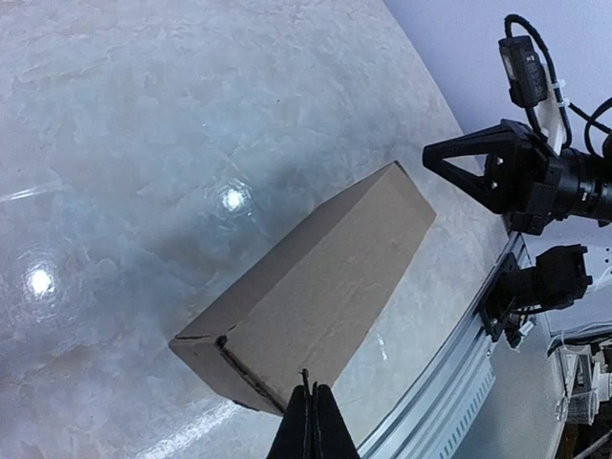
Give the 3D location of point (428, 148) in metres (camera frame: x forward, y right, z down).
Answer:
(0.259, 0.100, -0.067)

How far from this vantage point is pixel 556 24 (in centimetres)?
41.5

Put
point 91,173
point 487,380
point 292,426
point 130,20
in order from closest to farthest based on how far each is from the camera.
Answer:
point 292,426
point 91,173
point 130,20
point 487,380

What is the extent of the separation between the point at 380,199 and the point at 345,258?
0.053 m

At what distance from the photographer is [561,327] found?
0.603 m

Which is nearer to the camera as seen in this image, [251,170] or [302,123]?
[251,170]

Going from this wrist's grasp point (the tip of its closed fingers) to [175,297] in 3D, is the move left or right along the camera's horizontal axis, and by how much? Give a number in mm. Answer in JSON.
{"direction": "left", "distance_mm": 87}

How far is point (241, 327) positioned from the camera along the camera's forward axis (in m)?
0.129

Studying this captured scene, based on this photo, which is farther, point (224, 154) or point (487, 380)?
point (487, 380)

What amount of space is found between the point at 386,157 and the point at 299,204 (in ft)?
0.513

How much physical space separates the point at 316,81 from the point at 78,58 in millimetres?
249

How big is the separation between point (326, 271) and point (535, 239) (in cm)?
66.3

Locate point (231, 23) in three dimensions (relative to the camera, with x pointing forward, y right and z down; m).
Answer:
(0.307, -0.080, -0.220)

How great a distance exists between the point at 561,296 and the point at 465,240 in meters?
0.172

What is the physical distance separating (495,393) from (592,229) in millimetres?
401

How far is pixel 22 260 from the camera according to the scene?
0.499 feet

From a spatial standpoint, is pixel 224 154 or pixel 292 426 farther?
pixel 224 154

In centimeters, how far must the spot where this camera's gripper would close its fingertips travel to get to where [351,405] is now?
19.8

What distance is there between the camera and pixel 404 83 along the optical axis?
491mm

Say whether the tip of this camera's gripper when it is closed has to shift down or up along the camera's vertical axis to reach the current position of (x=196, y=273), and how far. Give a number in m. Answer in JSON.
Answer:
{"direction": "up", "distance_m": 0.022}

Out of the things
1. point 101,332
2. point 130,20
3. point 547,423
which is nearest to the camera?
point 101,332

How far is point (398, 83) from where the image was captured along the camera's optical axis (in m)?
0.474

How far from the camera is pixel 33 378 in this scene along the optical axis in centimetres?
13.8

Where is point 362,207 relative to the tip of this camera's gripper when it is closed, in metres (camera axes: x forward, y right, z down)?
(0.099, 0.031, -0.064)

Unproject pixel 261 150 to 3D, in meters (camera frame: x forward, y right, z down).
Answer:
(0.283, -0.039, -0.068)

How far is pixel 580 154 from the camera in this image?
0.212 meters

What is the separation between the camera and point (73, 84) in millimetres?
195
